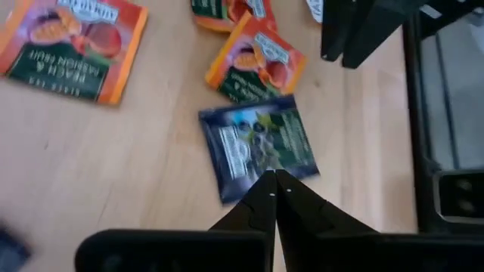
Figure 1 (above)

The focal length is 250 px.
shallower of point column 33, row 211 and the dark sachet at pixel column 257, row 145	point column 33, row 211
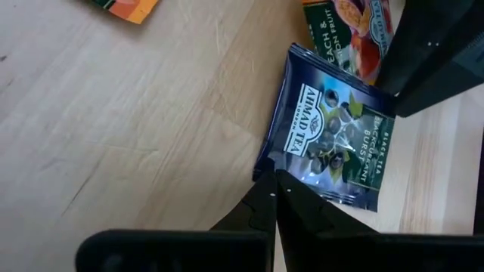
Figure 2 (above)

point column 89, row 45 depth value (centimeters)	8.1
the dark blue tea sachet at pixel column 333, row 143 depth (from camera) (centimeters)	11.4
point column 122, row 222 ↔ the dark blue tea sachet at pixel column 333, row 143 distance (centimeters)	9.2
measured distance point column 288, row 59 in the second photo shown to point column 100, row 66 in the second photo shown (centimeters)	7.3
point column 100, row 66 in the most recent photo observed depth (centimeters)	8.2
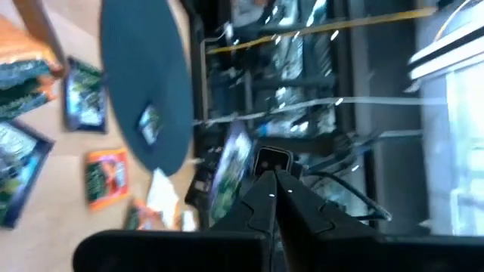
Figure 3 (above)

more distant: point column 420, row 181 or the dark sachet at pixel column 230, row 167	point column 420, row 181
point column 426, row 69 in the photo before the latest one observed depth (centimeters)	12.3
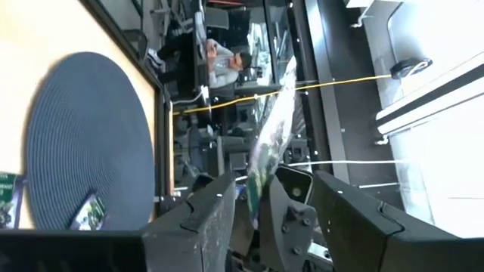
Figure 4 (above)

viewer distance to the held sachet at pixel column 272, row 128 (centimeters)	14.2
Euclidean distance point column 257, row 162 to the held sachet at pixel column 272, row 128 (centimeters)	2.2
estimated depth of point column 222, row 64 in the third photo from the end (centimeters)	10.2
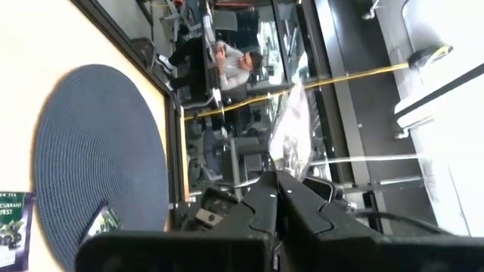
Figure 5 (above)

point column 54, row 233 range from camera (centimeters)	27.7
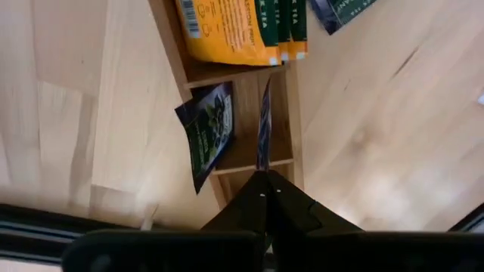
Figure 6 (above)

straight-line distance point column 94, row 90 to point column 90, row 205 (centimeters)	14.6
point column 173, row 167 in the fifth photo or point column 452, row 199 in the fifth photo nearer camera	point column 173, row 167 in the fifth photo
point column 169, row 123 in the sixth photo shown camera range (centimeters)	22.6
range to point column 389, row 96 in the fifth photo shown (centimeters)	297.7
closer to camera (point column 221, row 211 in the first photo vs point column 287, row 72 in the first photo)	point column 221, row 211 in the first photo
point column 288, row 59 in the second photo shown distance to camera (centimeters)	10.6
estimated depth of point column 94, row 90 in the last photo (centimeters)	20.5
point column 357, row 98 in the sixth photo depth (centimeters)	22.3
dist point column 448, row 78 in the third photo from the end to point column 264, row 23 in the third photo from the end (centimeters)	229.1
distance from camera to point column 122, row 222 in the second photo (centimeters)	8.0
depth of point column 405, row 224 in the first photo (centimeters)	21.5
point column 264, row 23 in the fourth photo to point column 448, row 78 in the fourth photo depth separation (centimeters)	148.2
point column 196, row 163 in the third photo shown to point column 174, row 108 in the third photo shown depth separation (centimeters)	14.0
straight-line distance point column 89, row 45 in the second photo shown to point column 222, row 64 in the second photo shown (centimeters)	4.7
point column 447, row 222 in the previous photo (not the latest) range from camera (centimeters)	265.7
